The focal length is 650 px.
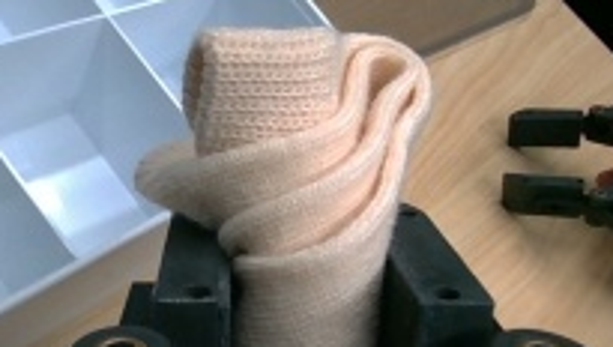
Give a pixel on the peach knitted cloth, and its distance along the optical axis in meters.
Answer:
(300, 243), 0.083 meters

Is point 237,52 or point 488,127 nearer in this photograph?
point 237,52

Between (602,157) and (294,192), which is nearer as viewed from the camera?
(294,192)

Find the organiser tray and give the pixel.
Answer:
(46,303)

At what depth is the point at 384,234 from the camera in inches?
3.41

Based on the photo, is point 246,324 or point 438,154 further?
point 438,154

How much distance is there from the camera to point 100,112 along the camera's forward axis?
0.779 ft

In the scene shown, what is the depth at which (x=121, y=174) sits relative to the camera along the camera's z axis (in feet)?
0.803

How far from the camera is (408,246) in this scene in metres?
0.089

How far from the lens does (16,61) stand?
0.198 m

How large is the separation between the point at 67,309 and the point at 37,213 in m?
0.036

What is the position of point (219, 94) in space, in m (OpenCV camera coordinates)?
(-0.011, -0.010, 0.082)

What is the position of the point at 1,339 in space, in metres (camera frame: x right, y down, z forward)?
(-0.078, 0.042, 0.156)

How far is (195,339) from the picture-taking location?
0.073 metres

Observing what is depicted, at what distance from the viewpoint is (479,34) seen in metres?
0.467

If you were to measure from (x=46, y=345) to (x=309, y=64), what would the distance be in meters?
0.162

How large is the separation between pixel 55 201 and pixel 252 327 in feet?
0.543

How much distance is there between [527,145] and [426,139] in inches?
2.84

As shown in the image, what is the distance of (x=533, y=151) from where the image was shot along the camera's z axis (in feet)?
1.382
